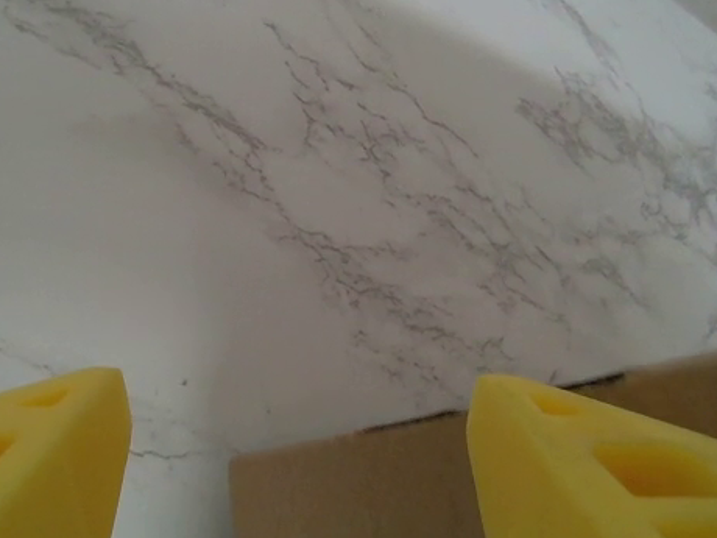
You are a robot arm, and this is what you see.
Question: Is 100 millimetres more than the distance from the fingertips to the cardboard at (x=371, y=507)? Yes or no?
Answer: yes

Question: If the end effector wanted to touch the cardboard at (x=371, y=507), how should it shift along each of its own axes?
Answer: right 16 millimetres / down 53 millimetres / forward 19 millimetres

